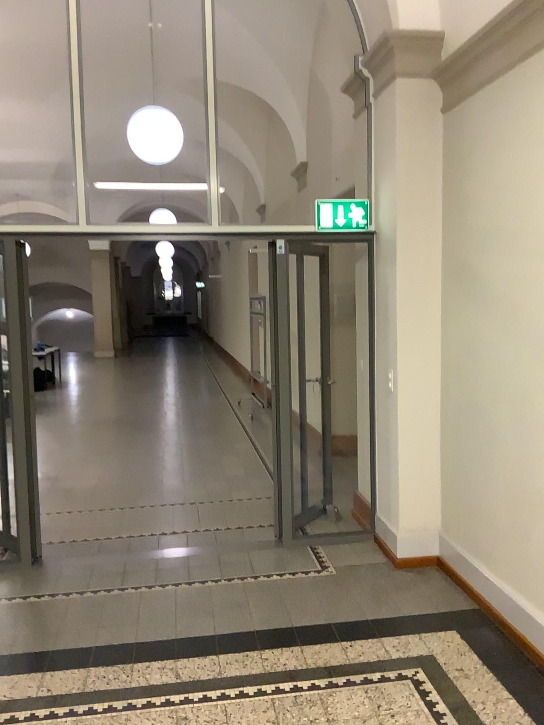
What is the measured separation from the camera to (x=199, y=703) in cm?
293

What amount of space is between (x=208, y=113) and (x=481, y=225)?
1928 millimetres

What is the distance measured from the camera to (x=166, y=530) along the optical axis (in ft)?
16.3

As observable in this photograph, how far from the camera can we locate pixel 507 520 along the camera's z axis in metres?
3.44

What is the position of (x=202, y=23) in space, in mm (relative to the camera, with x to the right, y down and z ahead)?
(-456, -2213, 4400)

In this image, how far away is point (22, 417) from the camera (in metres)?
4.72

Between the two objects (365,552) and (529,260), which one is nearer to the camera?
(529,260)

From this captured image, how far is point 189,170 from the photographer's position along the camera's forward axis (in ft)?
14.8

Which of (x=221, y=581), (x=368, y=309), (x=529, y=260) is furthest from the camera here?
(x=368, y=309)

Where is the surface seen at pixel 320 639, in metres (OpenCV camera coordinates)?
(0.24, 1.38, 3.42)

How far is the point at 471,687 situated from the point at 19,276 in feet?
11.9

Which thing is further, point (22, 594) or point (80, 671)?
point (22, 594)

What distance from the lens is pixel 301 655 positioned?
329cm

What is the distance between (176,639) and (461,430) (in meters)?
1.96

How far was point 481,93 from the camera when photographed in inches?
139

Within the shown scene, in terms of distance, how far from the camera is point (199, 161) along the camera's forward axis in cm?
447

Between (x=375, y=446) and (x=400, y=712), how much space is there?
1.85 meters

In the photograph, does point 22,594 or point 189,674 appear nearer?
point 189,674

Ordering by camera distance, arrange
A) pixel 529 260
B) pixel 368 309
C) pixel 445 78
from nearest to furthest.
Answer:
pixel 529 260
pixel 445 78
pixel 368 309

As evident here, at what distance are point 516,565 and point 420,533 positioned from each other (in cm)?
101

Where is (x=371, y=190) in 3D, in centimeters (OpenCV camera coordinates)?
(65, -111, 436)

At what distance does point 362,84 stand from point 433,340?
6.32 feet

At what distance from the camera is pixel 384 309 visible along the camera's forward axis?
423cm
